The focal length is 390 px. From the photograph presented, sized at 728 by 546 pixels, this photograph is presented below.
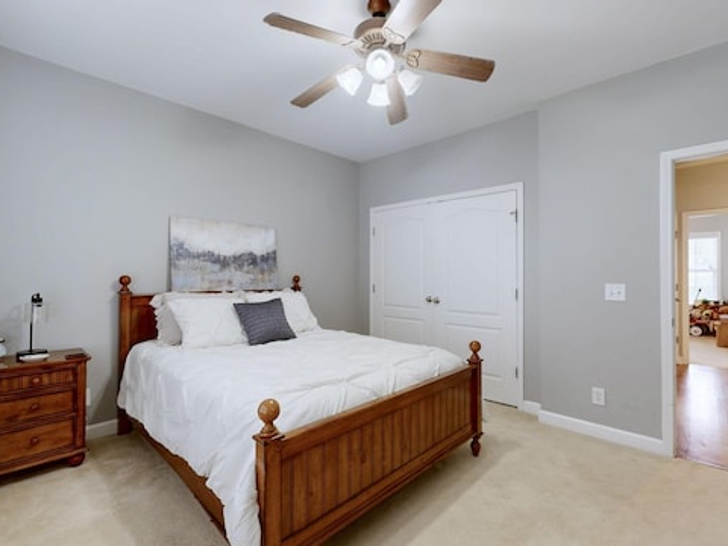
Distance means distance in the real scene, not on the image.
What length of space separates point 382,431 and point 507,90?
2719 mm

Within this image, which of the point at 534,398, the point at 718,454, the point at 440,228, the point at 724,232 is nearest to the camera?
the point at 718,454

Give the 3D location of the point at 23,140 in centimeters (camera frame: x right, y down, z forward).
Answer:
(-231, -90, 268)

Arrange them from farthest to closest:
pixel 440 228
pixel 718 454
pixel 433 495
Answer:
pixel 440 228
pixel 718 454
pixel 433 495

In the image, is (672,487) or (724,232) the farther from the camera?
(724,232)

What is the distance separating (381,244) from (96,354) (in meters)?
3.02

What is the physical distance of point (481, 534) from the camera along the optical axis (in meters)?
1.83

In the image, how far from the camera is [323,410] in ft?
5.67

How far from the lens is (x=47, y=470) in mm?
2443

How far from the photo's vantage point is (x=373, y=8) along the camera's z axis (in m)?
2.03

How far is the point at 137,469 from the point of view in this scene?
8.17ft

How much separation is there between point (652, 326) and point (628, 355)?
0.88 feet

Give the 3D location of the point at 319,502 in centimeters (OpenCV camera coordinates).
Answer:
(-19, 97, 164)

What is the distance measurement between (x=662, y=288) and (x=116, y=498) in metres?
3.65

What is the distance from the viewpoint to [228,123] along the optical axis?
3.73m

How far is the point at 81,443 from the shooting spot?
8.24 feet

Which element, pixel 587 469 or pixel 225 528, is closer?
pixel 225 528

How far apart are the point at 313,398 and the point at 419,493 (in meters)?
0.99

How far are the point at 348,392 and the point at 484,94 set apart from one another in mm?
2615

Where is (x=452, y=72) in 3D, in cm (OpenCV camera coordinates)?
(48, -109, 209)

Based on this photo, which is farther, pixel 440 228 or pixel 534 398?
pixel 440 228

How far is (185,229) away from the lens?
3.44 meters

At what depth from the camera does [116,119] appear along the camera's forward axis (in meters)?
3.06
